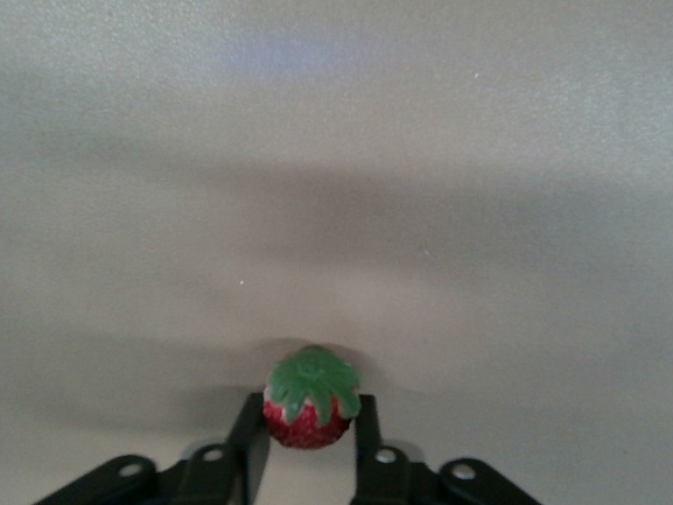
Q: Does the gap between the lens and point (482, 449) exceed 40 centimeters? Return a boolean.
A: False
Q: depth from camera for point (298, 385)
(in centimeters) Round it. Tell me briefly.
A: Around 14 centimeters.
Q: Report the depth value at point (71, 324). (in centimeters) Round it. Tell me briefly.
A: Depth: 15 centimeters.
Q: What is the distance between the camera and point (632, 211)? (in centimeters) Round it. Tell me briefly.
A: Around 14 centimeters.
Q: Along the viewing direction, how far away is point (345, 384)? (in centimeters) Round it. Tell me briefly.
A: Approximately 14 centimeters.
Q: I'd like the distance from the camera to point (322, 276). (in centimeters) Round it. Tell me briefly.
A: It's about 15 centimeters away.
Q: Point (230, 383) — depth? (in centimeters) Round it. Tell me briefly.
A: 16 centimeters, roughly.
